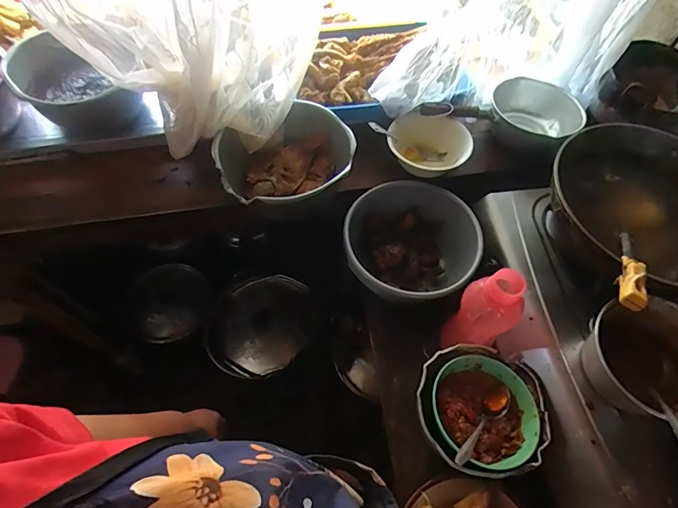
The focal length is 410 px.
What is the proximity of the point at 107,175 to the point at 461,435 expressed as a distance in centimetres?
77.2

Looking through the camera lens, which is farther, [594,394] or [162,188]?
[162,188]

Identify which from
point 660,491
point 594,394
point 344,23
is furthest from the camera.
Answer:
point 344,23

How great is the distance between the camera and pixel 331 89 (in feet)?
2.731

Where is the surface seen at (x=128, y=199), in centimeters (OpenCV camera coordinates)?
(-39.2, -10.1, 75.9)

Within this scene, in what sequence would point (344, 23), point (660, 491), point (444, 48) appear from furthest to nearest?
point (344, 23) > point (444, 48) > point (660, 491)

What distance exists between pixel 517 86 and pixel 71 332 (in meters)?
1.326

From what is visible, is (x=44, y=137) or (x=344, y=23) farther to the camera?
(x=344, y=23)

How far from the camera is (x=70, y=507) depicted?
0.197 m

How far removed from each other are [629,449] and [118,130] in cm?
97.4

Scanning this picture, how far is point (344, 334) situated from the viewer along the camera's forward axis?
1273 millimetres

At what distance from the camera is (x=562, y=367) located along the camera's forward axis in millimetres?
608

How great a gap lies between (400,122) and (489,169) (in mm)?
194

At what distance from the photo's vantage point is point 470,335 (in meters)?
0.604

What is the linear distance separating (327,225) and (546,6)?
809 millimetres

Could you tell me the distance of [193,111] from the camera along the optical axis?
66.6 centimetres

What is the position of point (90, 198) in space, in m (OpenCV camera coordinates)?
(-0.464, -0.105, 0.763)

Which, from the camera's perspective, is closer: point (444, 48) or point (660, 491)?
point (660, 491)

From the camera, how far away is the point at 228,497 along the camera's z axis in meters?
0.245

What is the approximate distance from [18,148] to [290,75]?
53.0 cm

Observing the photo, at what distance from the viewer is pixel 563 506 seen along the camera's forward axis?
0.572m

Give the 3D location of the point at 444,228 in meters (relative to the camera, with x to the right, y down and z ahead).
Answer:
(0.205, -0.049, 0.796)

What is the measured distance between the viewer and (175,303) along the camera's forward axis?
1.380 meters
